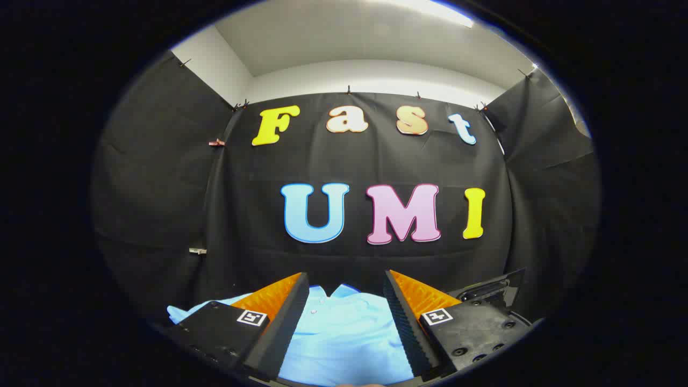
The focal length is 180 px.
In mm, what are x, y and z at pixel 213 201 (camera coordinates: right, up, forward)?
(-800, -3, 816)

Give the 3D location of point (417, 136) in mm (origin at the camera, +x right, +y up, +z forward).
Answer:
(405, 430, 913)

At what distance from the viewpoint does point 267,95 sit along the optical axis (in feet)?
3.36

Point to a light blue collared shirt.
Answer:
[344, 333]

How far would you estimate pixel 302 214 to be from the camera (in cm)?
83.6

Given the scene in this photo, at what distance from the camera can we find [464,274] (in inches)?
28.49

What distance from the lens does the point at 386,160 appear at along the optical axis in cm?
88.4

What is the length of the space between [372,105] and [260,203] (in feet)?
3.14

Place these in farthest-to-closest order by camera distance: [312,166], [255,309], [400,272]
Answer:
1. [312,166]
2. [400,272]
3. [255,309]

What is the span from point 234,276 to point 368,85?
1.68 m

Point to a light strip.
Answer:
(430, 8)

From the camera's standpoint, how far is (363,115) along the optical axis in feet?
3.13

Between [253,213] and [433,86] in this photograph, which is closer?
[253,213]

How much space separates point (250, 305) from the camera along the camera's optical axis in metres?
0.08

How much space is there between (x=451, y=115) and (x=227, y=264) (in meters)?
1.81

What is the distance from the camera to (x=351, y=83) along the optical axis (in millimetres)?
1025

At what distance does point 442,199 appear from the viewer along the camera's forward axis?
0.82m

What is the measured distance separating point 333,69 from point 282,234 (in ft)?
4.88

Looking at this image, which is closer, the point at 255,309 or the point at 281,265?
the point at 255,309
